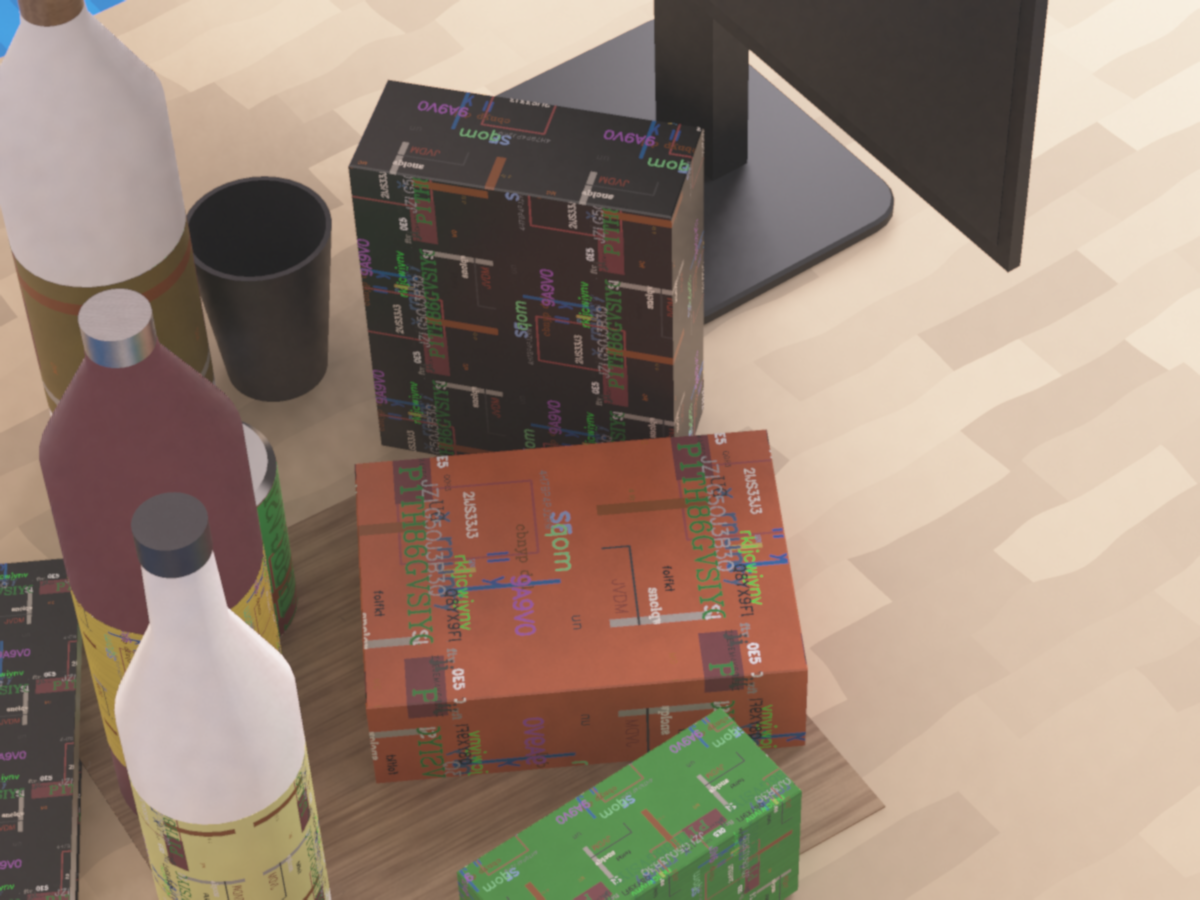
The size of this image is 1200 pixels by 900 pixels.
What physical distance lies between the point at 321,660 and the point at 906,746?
0.294 meters

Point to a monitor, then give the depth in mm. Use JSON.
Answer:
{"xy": [866, 76], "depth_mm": 1520}

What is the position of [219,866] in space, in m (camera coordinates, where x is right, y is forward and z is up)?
(-0.162, 1.301, -0.178)

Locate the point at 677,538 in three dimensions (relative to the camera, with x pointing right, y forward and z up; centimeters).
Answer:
(3.8, 149.2, -4.3)

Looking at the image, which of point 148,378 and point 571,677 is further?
point 571,677

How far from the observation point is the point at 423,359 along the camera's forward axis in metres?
1.561

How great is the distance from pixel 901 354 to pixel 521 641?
32.1 centimetres

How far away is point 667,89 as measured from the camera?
1.732 meters

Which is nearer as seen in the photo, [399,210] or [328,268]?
[399,210]

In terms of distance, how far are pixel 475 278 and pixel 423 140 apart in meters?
0.074

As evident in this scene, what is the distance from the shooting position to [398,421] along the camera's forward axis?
1.603 metres

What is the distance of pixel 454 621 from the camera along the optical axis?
4.793ft

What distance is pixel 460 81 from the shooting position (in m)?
1.815

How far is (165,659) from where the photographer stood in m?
1.231

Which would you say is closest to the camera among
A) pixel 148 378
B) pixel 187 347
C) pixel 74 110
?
pixel 148 378

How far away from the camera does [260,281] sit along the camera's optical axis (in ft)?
5.121

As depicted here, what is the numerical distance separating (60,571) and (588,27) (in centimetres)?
51.5

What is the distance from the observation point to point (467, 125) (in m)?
1.488
